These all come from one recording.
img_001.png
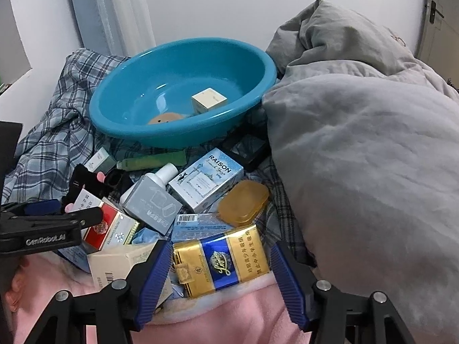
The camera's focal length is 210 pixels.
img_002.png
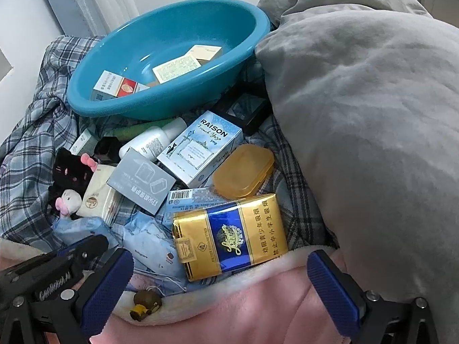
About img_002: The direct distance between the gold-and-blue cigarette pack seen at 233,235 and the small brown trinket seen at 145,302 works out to 4.2 in.
